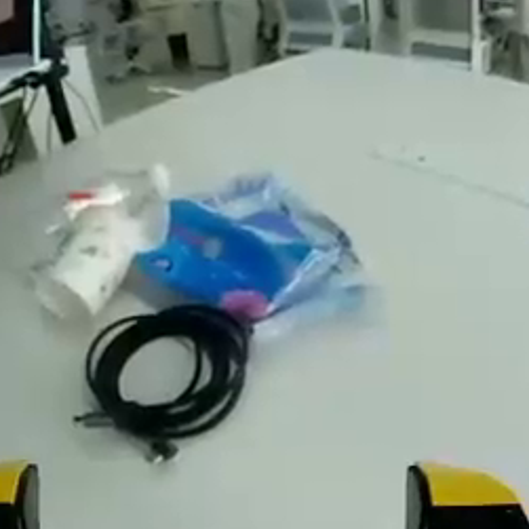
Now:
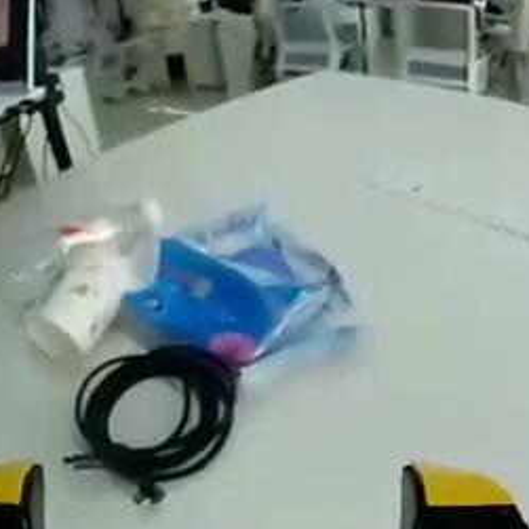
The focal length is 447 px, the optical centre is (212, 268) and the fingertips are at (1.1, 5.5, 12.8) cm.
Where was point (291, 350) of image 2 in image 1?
[303, 307]
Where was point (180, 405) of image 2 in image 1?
[191, 363]
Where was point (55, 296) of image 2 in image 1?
[65, 257]
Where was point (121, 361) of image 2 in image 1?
[131, 321]
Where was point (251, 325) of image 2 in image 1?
[263, 283]
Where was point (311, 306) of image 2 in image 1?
[322, 265]
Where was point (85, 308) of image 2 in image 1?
[95, 269]
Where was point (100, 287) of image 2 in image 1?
[109, 248]
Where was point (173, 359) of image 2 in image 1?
[185, 319]
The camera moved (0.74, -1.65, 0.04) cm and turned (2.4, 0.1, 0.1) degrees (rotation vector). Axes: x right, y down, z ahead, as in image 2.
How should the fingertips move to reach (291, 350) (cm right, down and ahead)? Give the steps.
Same point in image 1: (303, 307)
Lens distortion: too large to triangulate
Depth ≈ 29.4 cm
Right of the camera = (x − centre x) × depth ÷ focal length = (291 − 212) × 29.4 ÷ 447 = 5.2 cm
Down from the camera = (y − centre y) × depth ÷ focal length = (350 − 268) × 29.4 ÷ 447 = 5.4 cm
From the fingertips = (right, down, depth) − fingertips = (5.2, 5.4, 29.4) − (1.1, 5.5, 12.8) = (4.1, -0.1, 16.6) cm
Between the fingers? no
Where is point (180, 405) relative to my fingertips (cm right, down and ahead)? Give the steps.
Same point in image 1: (191, 363)
Lens distortion: too large to triangulate
Depth ≈ 29.7 cm
Right of the camera ≈ -2.2 cm
Down from the camera ≈ 9.5 cm
From the fingertips = (right, down, depth) − fingertips = (-2.2, 9.5, 29.7) − (1.1, 5.5, 12.8) = (-3.3, 4.0, 16.9) cm
Between the fingers? no
